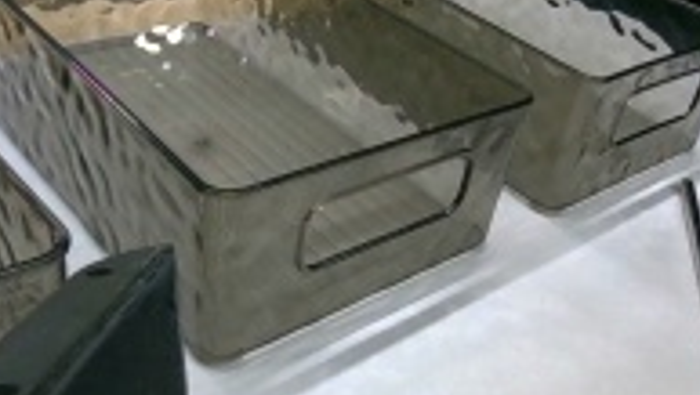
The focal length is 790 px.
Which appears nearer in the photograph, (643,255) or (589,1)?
(643,255)

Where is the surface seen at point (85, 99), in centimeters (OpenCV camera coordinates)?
(-9.3, -3.4, 28.9)

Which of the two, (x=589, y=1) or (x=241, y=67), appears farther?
(x=589, y=1)

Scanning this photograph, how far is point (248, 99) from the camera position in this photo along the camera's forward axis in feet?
1.45

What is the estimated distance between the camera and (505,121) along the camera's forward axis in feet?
1.02

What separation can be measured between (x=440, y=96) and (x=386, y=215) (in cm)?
6.1

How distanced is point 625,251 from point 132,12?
313 mm

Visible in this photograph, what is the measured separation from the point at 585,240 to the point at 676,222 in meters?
0.06

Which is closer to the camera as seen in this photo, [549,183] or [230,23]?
[549,183]

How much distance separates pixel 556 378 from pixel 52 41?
0.23 meters

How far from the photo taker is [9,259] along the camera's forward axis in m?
0.25

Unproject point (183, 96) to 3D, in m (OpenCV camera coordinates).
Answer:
(-0.088, -0.054, 0.433)

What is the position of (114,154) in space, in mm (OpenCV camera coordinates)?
(-82, -15, 284)

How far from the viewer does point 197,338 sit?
0.28m

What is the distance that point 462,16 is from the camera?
391 mm

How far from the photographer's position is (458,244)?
1.131ft

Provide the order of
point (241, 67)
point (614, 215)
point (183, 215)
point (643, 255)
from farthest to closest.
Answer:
point (241, 67)
point (614, 215)
point (643, 255)
point (183, 215)

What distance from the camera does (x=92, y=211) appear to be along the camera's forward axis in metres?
0.32

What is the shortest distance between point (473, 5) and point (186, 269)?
38.8 centimetres

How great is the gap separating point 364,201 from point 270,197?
13.0 cm

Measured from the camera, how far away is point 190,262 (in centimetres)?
26.1

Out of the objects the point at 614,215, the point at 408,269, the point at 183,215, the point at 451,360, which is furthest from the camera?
the point at 614,215

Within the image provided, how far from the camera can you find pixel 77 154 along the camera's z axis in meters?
0.31
